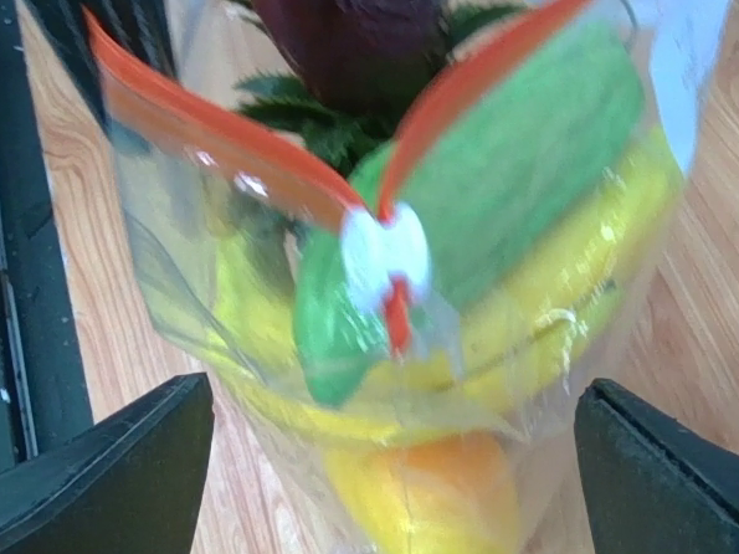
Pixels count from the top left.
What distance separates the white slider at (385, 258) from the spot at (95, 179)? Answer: 14.0 inches
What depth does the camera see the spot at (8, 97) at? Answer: 19.1 inches
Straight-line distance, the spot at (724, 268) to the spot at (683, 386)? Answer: 2.4 inches
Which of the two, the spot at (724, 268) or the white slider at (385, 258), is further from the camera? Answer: The spot at (724, 268)
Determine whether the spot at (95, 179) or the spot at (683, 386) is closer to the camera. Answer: The spot at (683, 386)
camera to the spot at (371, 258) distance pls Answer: 4.8 inches
